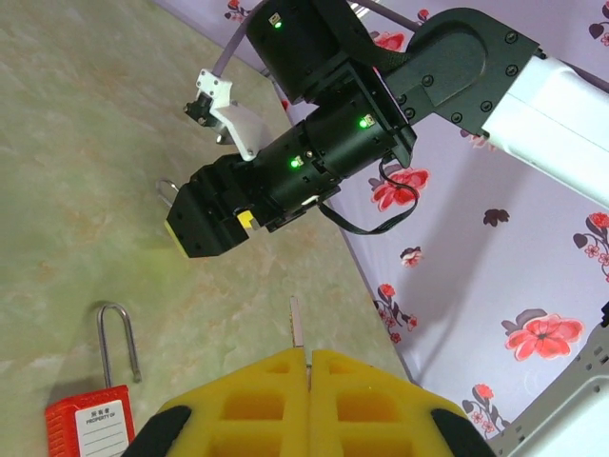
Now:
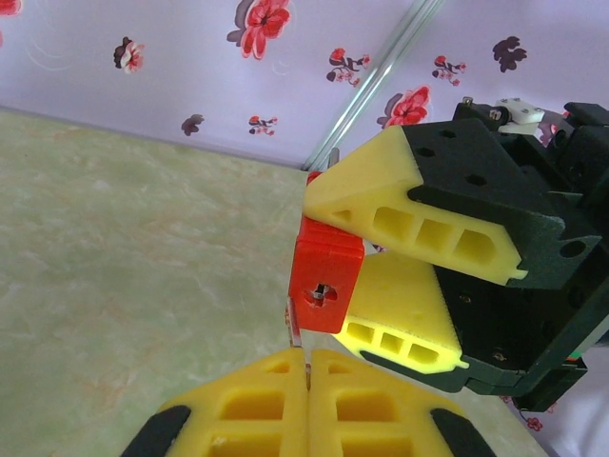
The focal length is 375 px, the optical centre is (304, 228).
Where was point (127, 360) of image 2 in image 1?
[104, 202]
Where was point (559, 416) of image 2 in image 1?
[415, 334]
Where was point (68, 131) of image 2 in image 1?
out of view
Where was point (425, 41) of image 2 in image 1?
out of view
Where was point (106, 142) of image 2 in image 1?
out of view
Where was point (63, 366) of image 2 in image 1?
[46, 190]
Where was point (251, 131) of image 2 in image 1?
[227, 15]
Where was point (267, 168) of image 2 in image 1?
[233, 61]
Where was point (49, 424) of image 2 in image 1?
[38, 237]
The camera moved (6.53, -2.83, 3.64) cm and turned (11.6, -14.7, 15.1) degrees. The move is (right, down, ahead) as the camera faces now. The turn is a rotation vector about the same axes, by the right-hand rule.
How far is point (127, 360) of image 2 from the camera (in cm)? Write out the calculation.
Match in image 1: (104, 202)
Lens distortion: small
Without the rotation = (104, 202) rotated by (-11.6, 14.7, -15.1) degrees = (221, 314)
Shift in x = 221 - 127 = 94 px
Pixels from centre = 221 - 304 = -83 px
Depth = (focal length * move right - pixels from centre * move ahead) / shift = (375 * 6.53 - (-83) * 3.64) / 94 = (2448.75 - (-302.12)) / 94 = 2750.87 / 94 = 29.3 cm
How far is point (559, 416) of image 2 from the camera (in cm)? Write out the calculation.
Match in image 1: (415, 334)
Lens distortion: small
Without the rotation = (415, 334) rotated by (-11.6, 14.7, -15.1) degrees = (587, 387)
Shift in y = 387 - 416 = -29 px
Pixels from centre = 387 - 228 = 159 px
Depth = (focal length * move down - pixels from centre * move ahead) / shift = (375 * (-2.83) - 159 * 3.64) / (-29) = (-1061.25 - 578.76) / (-29) = -1640.01 / (-29) = 56.6 cm
